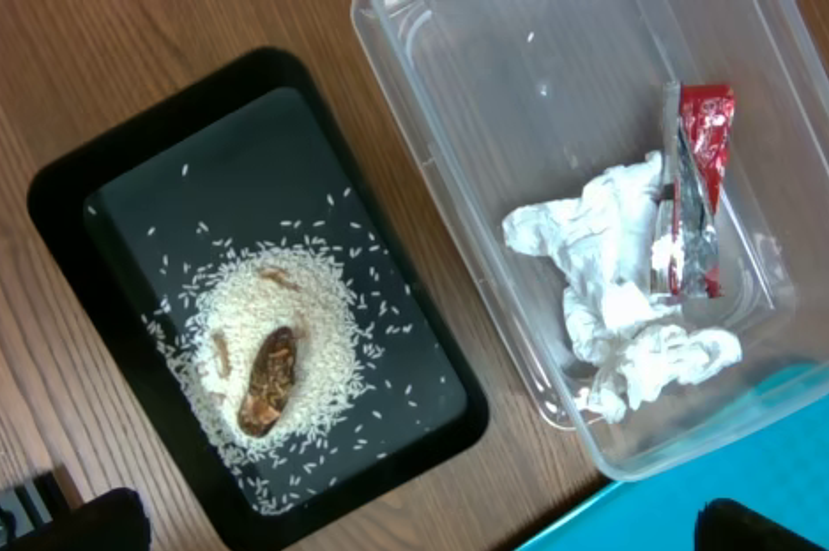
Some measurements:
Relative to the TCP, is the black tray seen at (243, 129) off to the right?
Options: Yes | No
No

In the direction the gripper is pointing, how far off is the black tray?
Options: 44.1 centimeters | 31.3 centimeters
31.3 centimeters

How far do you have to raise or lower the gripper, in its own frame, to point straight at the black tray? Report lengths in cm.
2.0 centimeters up

